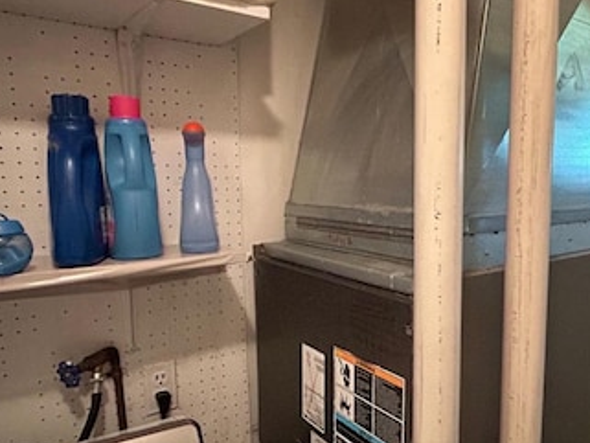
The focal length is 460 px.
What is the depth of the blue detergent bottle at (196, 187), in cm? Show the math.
Endpoints: (197, 122), (197, 255)
Physical size ~ 28.6 cm
Apparent size = 255 - 122 = 133 px
Distance = focal length * physical size / apparent size = 460 * 28.6 / 133 = 98.9 cm
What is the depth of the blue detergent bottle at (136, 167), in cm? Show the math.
Endpoints: (124, 94), (138, 261)
Physical size ~ 31.5 cm
Apparent size = sqrt((138 - 124)**2 + (261 - 94)**2) = 168 px
Distance = focal length * physical size / apparent size = 460 * 31.5 / 168 = 86.2 cm
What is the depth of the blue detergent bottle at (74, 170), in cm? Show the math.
Endpoints: (70, 93), (81, 267)
Physical size ~ 31.2 cm
Apparent size = sqrt((81 - 70)**2 + (267 - 93)**2) = 174 px
Distance = focal length * physical size / apparent size = 460 * 31.2 / 174 = 82.5 cm
